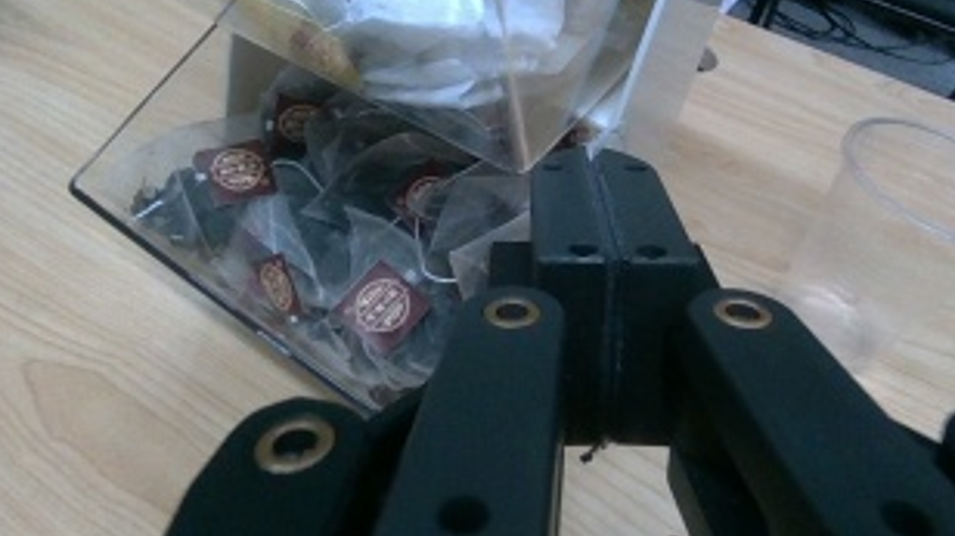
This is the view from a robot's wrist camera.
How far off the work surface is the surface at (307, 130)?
Measured up from the work surface, the surface at (307, 130) is at 8.2 centimetres.
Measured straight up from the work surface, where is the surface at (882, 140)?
Relative to the work surface, the height of the surface at (882, 140) is 8.6 centimetres.
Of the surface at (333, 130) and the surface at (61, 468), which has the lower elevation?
Of the surface at (333, 130) and the surface at (61, 468), the surface at (61, 468) is lower.
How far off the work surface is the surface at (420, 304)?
Relative to the work surface, the height of the surface at (420, 304) is 7.4 centimetres.
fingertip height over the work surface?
To bring its tips level with the work surface, the hand must descend 15.1 centimetres.
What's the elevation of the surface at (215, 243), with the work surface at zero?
Measured up from the work surface, the surface at (215, 243) is at 6.1 centimetres.
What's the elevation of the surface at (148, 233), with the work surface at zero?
The surface at (148, 233) is 6.8 centimetres above the work surface.
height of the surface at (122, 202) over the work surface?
Relative to the work surface, the height of the surface at (122, 202) is 7.4 centimetres.
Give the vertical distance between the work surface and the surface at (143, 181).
Relative to the work surface, the height of the surface at (143, 181) is 7.5 centimetres.
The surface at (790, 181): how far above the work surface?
Measured up from the work surface, the surface at (790, 181) is at 0.0 centimetres.
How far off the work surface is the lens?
The lens's height over the work surface is 23.0 centimetres.
